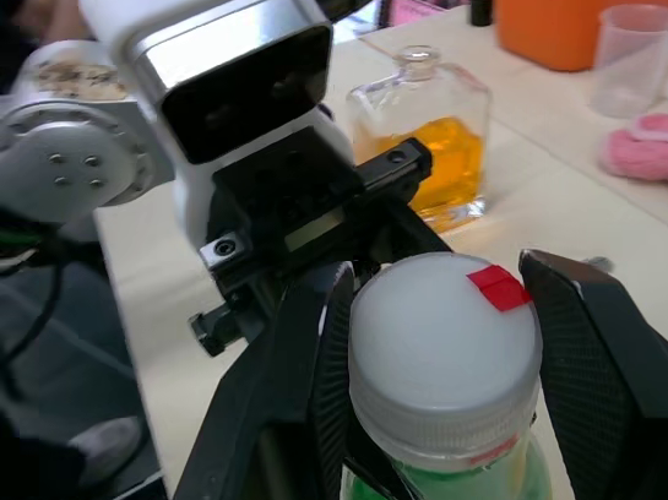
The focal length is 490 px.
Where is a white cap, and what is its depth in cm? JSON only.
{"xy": [445, 364], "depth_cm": 8.0}
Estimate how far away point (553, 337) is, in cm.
8.6
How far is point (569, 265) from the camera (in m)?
0.089
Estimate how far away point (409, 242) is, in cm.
14.3
